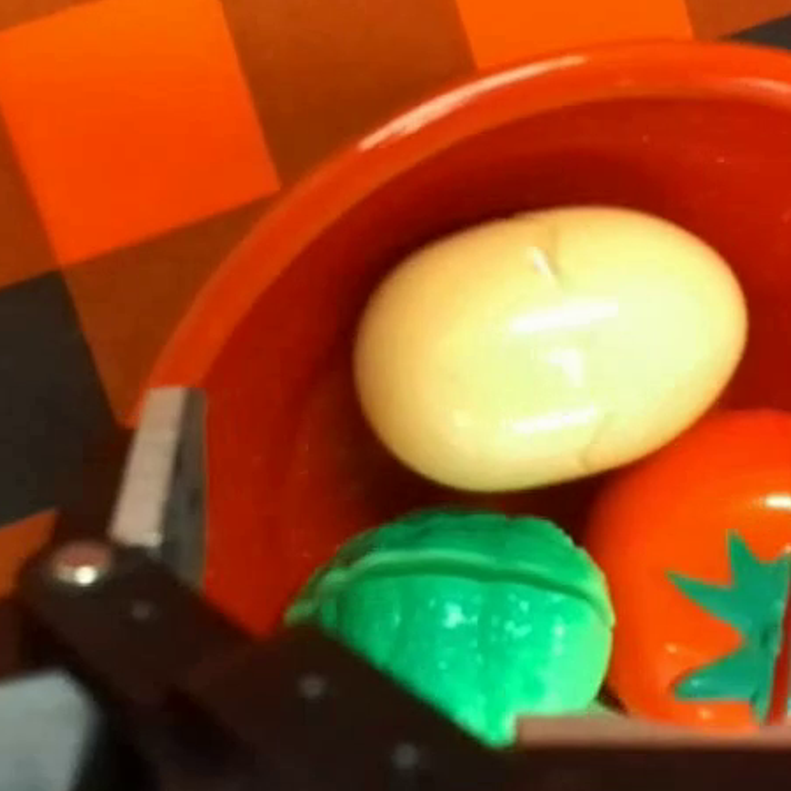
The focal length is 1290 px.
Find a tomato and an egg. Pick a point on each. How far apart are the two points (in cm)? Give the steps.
Tomato: at (781, 608), depth: about 21.3 cm
Egg: at (555, 326), depth: about 19.9 cm
Offset in the image plane: about 6.2 cm
Depth offset = 21.3 - 19.9 = 1.4 cm
Straight-line distance = sqrt(offset in the image plane^2 + depth offset^2) = sqrt(6.2^2 + 1.4^2) = 6.4 cm
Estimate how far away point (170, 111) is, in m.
0.225
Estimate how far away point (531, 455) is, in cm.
20.3
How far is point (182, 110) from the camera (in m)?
0.226
